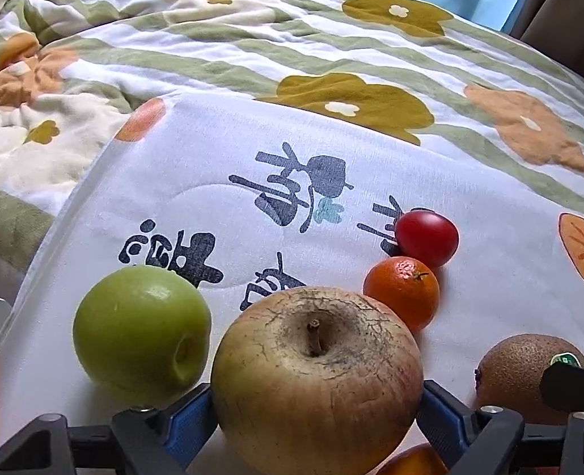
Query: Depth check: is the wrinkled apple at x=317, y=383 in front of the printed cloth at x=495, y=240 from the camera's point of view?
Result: Yes
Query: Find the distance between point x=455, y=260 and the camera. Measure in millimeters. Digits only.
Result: 232
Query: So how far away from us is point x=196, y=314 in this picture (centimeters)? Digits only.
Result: 14.3
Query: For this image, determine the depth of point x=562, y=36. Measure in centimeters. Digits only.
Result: 106.4
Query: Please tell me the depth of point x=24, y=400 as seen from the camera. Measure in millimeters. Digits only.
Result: 147
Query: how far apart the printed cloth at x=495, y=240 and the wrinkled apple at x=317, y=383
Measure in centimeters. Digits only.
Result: 19.1
